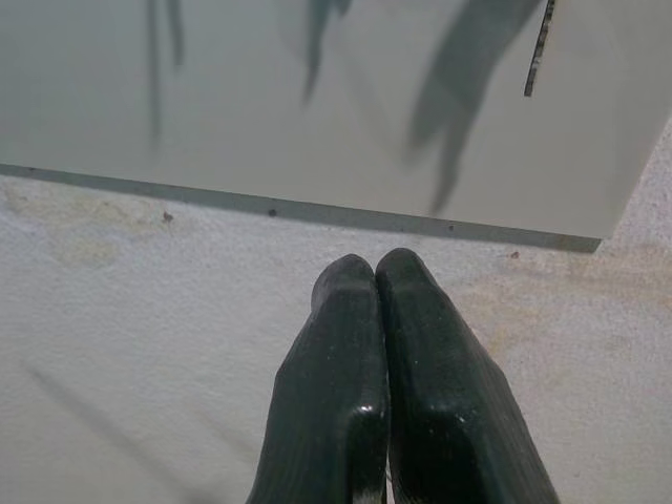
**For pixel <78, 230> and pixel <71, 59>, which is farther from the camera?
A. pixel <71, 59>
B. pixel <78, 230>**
B

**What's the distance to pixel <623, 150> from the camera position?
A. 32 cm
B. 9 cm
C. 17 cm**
C

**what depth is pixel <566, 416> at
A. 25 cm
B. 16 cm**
A

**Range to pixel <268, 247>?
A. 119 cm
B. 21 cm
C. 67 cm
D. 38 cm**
B

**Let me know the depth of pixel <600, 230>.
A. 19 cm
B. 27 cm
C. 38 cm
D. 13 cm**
A

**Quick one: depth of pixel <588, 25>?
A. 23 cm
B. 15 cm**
B

